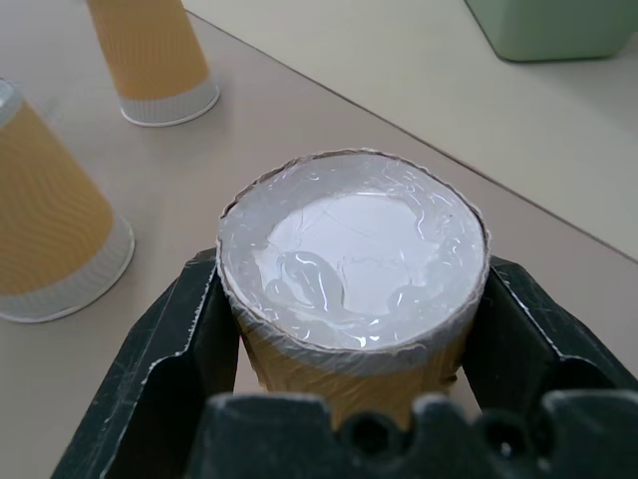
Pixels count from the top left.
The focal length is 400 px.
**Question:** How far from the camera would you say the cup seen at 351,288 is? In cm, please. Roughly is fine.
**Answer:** About 7 centimeters.

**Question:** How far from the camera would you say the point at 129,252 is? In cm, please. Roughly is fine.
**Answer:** About 21 centimeters.

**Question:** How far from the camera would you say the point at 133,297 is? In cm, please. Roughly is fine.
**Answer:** About 19 centimeters.

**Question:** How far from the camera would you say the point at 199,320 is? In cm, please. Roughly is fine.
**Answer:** About 7 centimeters.

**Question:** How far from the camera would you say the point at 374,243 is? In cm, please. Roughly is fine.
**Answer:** About 8 centimeters.

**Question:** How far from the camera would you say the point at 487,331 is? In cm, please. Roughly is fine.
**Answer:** About 8 centimeters.

